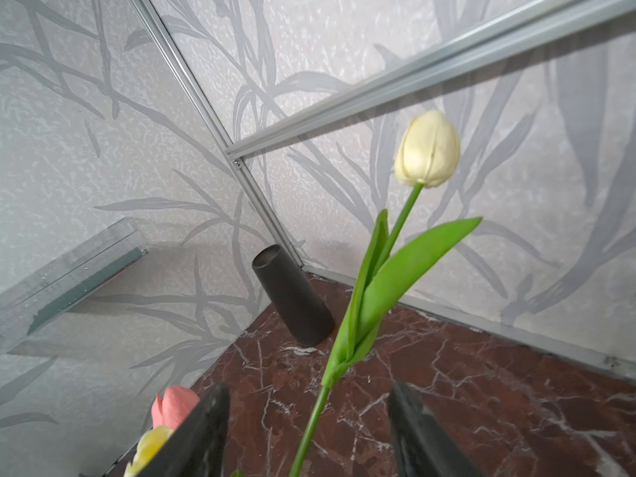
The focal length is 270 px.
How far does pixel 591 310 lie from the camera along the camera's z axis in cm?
35.4

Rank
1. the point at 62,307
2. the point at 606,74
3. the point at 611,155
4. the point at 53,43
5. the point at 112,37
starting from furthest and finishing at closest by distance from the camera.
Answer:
the point at 112,37
the point at 53,43
the point at 62,307
the point at 611,155
the point at 606,74

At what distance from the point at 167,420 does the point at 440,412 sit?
37.3 centimetres

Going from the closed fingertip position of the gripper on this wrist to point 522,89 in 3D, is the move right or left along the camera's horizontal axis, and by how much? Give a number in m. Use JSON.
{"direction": "right", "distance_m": 0.205}

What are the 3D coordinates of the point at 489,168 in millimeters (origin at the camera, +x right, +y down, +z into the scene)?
(209, -79, 338)

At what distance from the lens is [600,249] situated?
31.1 cm

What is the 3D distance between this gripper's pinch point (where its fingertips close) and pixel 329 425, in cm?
41.8

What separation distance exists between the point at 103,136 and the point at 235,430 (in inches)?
25.69

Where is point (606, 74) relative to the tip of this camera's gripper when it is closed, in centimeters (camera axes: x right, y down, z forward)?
(24.2, -17.7, 14.0)

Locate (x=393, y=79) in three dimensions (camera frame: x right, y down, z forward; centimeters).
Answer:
(8.5, -16.9, 31.1)

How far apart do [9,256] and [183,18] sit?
1.887 ft

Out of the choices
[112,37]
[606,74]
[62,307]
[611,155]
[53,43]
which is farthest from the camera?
[112,37]

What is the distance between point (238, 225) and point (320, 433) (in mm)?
547

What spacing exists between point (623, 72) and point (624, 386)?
12.70 inches

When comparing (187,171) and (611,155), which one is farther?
(187,171)

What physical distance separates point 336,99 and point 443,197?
203mm

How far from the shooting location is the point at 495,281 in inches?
16.85

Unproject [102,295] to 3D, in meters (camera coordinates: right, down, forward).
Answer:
(-0.508, 0.127, 0.608)

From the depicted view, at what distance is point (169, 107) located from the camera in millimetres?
658

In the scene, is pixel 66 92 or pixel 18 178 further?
pixel 66 92

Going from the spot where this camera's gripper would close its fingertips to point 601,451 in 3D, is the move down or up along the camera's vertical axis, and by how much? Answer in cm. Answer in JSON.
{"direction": "down", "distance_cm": 16.0}

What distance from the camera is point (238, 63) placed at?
52.5 cm

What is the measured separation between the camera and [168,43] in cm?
62.1

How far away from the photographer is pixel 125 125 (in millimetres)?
607

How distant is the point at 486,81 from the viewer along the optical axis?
28.8cm

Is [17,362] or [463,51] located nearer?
[463,51]

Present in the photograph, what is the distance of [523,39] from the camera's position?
0.728 ft
